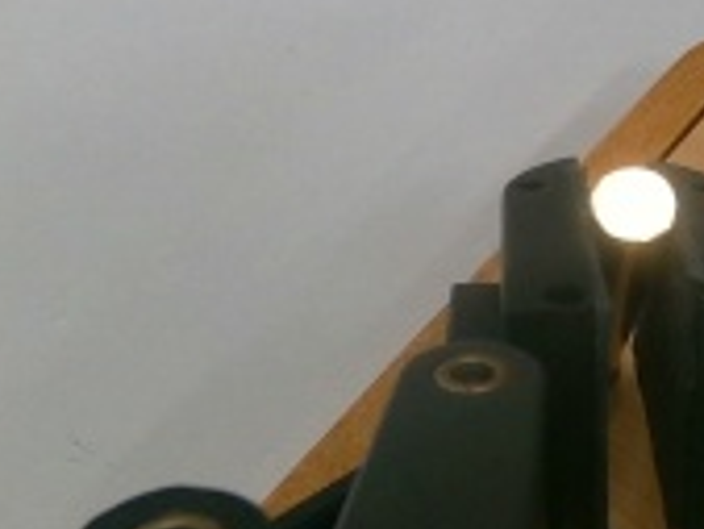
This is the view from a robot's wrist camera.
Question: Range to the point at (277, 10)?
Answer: 17.4cm.

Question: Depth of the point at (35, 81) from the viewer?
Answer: 16.9cm.

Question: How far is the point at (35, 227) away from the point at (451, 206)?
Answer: 6.5cm.

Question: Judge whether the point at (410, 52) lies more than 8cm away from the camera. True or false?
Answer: True.

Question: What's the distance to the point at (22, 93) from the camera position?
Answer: 16.8cm.

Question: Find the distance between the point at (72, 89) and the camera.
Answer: 16.8cm.

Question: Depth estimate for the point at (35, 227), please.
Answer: 15.4cm.

